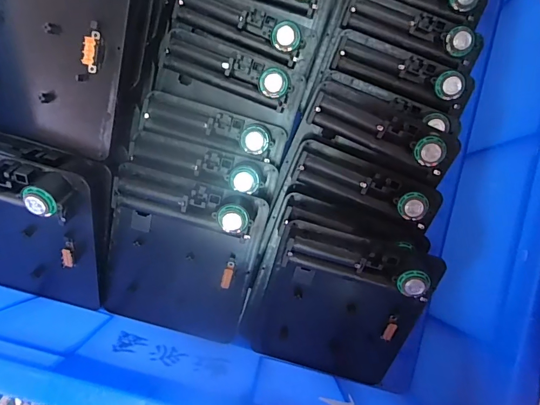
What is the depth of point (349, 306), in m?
0.274
